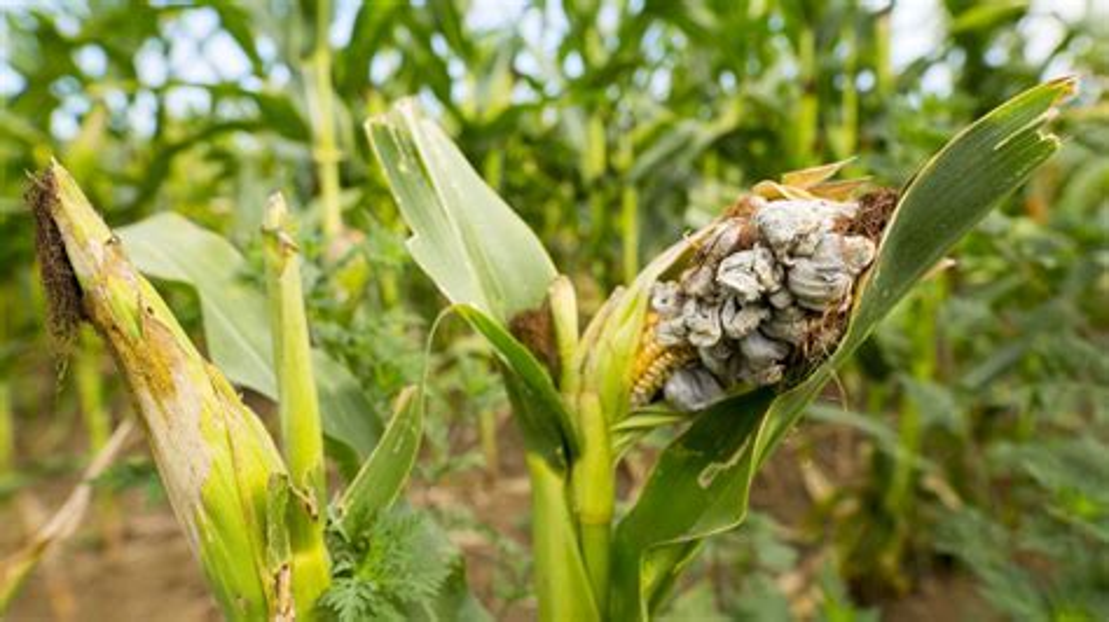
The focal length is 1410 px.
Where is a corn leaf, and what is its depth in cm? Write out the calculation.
Pixel: (476, 260)
Opposite edges: (396, 106), (569, 447)
Size in pixels = sqrt((569 - 396)^2 + (447 - 106)^2) = 382 px
Real size: about 17.0 cm
Depth = focal length * real size / size in pixels = 1410 * 17.0 / 382 = 62.7 cm
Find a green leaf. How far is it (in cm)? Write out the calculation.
Pixel: (246, 323)
Opposite edges: (143, 220), (370, 450)
Size in pixels = sqrt((370 - 143)^2 + (450 - 220)^2) = 323 px
Real size: about 16.0 cm
Depth = focal length * real size / size in pixels = 1410 * 16.0 / 323 = 69.8 cm
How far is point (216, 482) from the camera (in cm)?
54.3
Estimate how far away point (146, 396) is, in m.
0.541
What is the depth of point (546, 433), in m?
0.612
